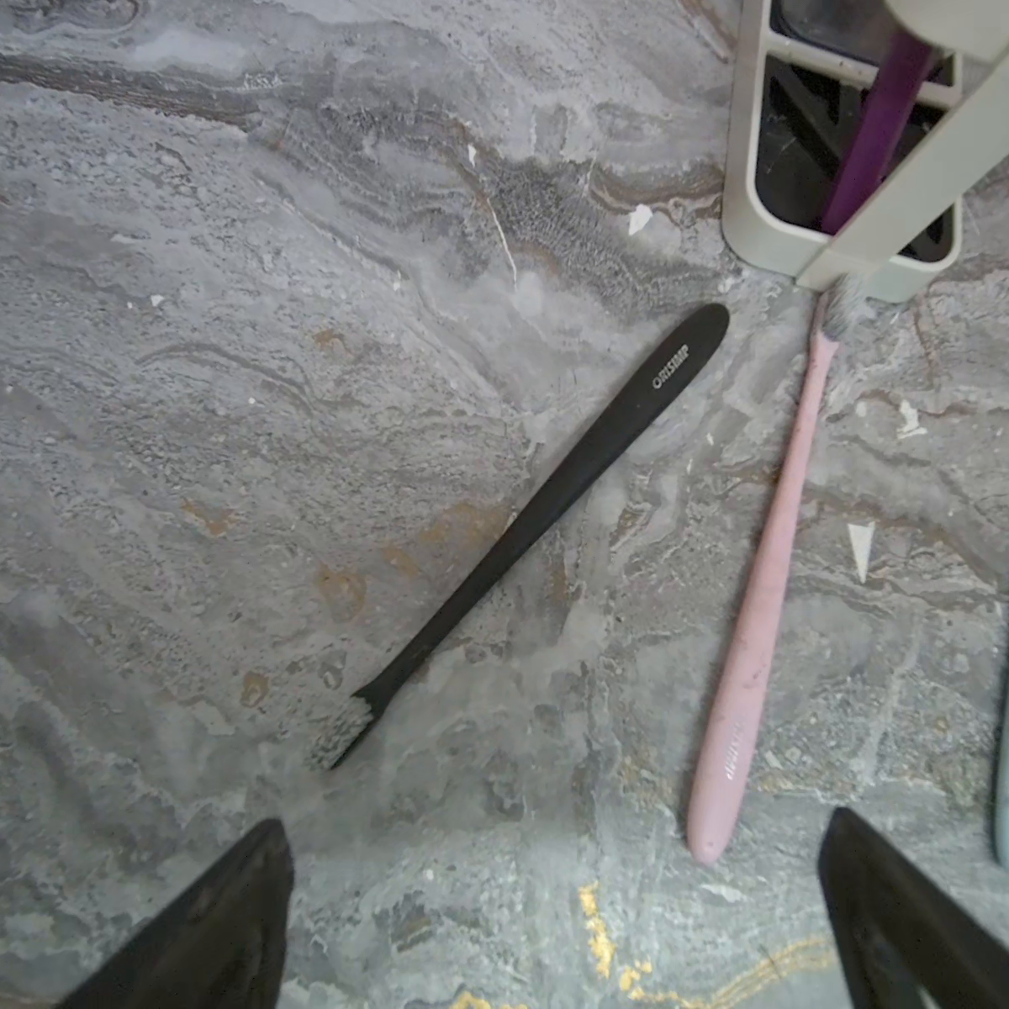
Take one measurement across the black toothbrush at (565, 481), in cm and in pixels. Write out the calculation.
Actual size ~ 16.2 cm
Opposite edges: (364, 701), (725, 308)
Apparent size = sqrt((725 - 364)**2 + (701 - 308)**2) = 534 px
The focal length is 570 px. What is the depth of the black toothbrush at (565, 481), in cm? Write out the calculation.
Depth = focal length * actual size / apparent size = 570 * 16.2 / 534 = 17.3 cm
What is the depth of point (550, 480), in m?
0.176
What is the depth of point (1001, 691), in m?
0.189
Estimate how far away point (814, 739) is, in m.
0.177
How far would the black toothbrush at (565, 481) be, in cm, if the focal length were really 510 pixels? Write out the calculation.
Depth = focal length * actual size / apparent size = 510 * 16.2 / 534 = 15.5 cm
